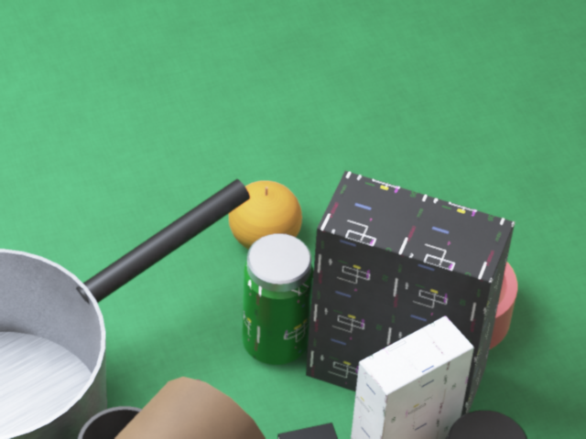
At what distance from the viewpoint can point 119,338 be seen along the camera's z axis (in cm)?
165.4

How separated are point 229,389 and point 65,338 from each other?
6.08 inches

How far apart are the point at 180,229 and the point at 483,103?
0.439 m

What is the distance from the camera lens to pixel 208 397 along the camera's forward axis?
1172 mm

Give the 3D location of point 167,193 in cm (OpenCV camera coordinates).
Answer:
(-12.3, -2.6, 177.2)

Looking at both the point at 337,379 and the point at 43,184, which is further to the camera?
the point at 43,184

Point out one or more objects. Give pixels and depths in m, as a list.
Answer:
- box (401, 276): 1.483 m

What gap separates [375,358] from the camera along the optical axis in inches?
56.04

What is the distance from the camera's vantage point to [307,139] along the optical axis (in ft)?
5.992

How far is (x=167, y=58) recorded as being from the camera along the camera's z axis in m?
1.895

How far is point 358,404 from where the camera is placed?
1459 mm

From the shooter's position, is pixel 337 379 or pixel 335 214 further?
pixel 337 379

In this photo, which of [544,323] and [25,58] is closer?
[544,323]

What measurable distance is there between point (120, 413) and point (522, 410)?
375 millimetres

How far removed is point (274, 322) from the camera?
158.6 centimetres

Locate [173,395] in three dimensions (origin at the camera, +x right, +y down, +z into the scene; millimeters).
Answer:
(-78, 115, 1180)

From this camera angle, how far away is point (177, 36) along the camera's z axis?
1.917 meters

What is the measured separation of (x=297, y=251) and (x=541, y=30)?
0.512m
